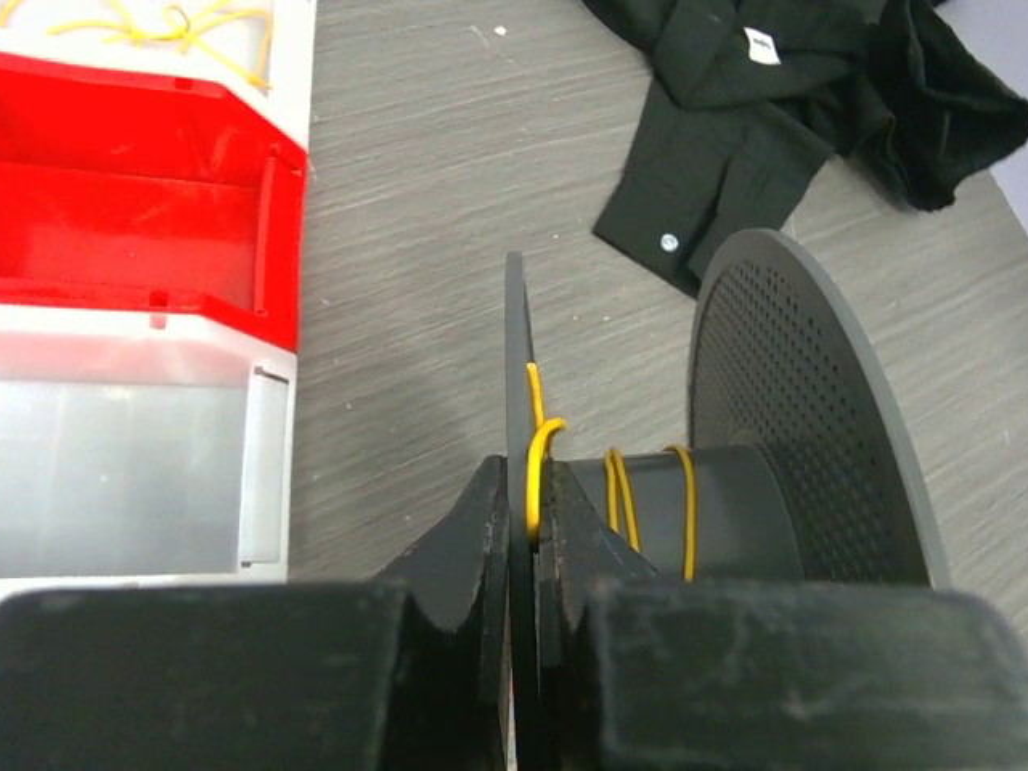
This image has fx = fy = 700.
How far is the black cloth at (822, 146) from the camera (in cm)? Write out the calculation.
True span ≈ 26.7 cm
Endpoints: (632, 146), (1017, 146)
Span in the image = 1017 - 632 = 385 px
Distance = focal length · true span / span in the image = 700 · 26.7 / 385 = 48.5 cm
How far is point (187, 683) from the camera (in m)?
0.030
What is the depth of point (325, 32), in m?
0.452
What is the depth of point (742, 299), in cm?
17.6
